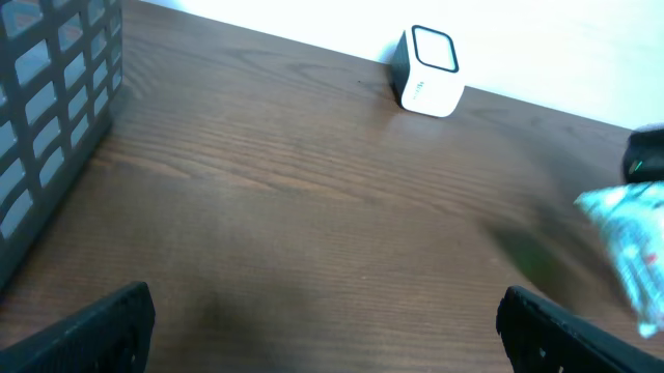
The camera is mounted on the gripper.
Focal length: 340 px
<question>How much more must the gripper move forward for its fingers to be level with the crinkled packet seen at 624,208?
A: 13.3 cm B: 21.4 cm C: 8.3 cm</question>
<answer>A</answer>
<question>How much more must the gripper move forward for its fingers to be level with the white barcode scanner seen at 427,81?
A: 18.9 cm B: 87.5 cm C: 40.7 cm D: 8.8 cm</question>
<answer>C</answer>
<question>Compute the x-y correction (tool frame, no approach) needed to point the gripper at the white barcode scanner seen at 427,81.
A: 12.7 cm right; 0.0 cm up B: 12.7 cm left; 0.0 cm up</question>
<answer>A</answer>
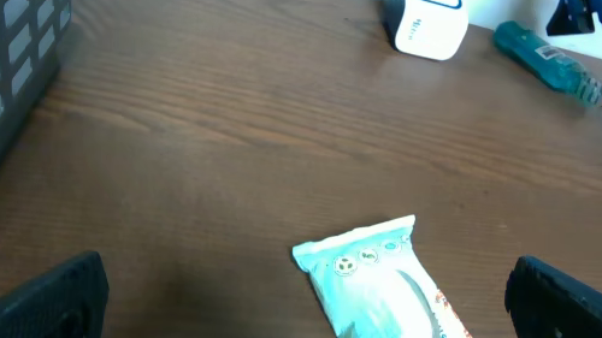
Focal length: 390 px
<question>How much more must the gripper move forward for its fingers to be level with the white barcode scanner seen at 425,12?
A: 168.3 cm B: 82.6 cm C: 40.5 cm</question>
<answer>C</answer>
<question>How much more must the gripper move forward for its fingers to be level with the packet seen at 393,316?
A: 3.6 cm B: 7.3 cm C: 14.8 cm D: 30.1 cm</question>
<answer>B</answer>
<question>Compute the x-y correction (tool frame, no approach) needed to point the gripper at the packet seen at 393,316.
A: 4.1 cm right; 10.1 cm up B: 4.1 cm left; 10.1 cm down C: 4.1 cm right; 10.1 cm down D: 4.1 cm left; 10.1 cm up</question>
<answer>C</answer>
